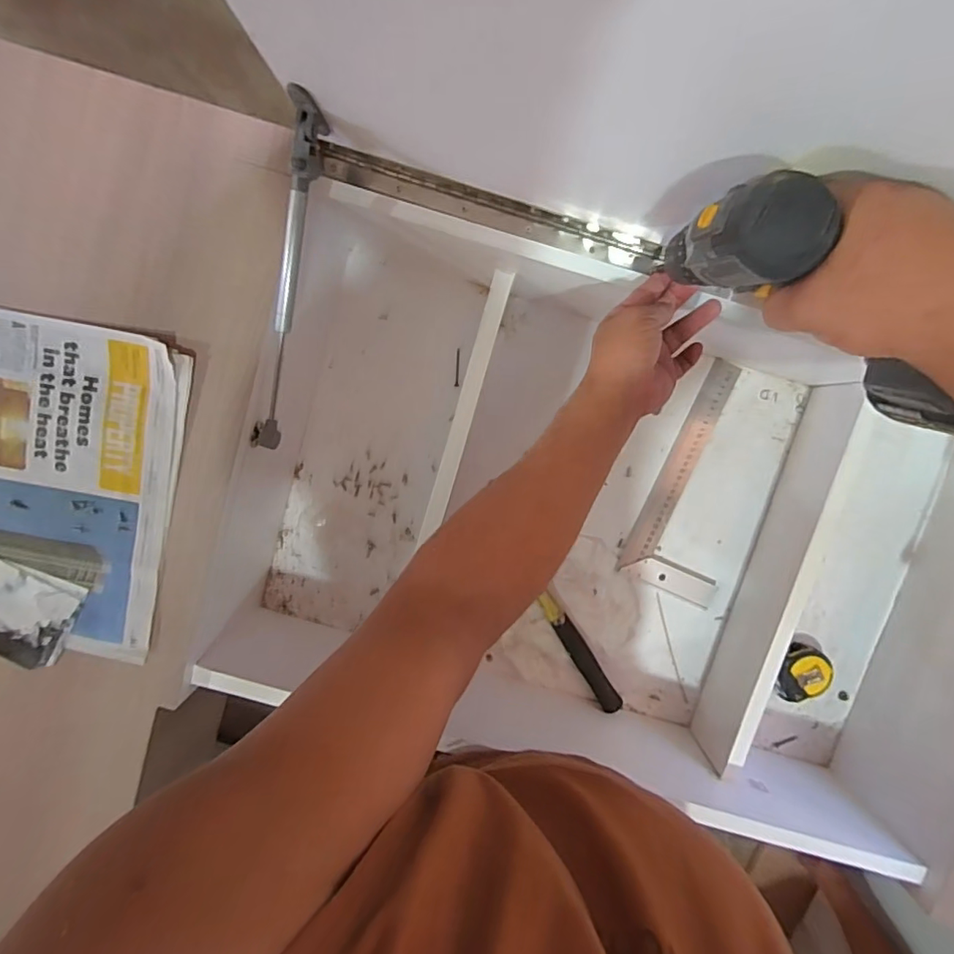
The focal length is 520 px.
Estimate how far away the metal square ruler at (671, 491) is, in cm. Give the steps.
Edges: (740, 369), (636, 577)
True span: about 30.4 cm
Span in pixels = sqrt((740 - 636)^2 + (577 - 369)^2) = 233 px
Distance from the camera = focal length * true span / span in pixels = 520 * 30.4 / 233 = 67.8 cm
